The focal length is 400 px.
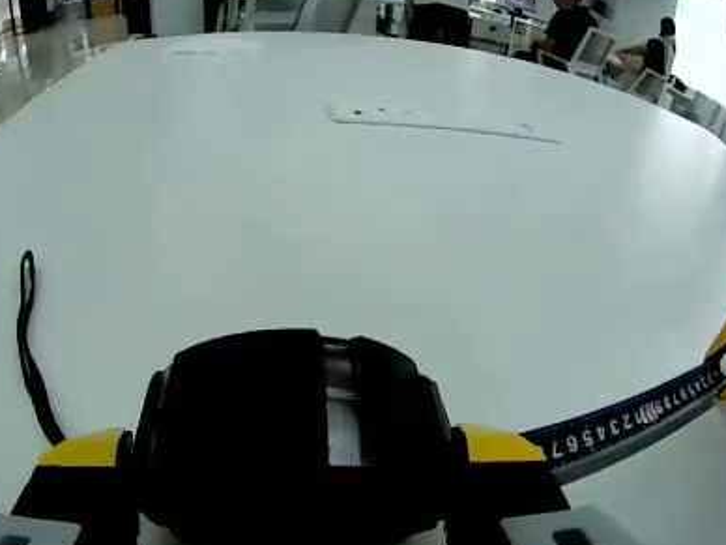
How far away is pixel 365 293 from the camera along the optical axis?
21.5 cm

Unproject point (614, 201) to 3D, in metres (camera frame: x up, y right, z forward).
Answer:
(0.064, 0.256, 0.338)

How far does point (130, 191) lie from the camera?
0.257 meters

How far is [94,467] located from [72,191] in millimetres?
270

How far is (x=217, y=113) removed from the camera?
14.66 inches

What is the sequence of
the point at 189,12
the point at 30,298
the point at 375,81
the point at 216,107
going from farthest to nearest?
the point at 189,12
the point at 375,81
the point at 216,107
the point at 30,298

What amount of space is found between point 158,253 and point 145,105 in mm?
277

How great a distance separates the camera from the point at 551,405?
175mm

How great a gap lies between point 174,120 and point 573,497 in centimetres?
44.0

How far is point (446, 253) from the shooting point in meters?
0.247

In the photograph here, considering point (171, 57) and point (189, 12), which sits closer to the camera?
point (171, 57)

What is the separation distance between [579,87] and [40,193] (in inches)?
37.58

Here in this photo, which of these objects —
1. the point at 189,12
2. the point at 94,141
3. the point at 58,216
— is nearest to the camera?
the point at 58,216

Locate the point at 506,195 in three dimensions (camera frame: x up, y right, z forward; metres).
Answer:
(0.061, 0.120, 0.310)

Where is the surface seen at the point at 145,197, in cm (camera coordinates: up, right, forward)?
(5.3, -15.7, 25.3)

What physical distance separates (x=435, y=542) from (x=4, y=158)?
1.579 feet

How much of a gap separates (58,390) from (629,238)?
1.355 feet

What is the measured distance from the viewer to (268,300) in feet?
0.664

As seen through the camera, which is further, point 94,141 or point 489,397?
point 94,141

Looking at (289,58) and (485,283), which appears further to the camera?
(289,58)

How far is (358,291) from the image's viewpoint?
0.215 meters

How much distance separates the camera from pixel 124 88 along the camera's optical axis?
1.389 ft

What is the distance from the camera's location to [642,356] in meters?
0.200
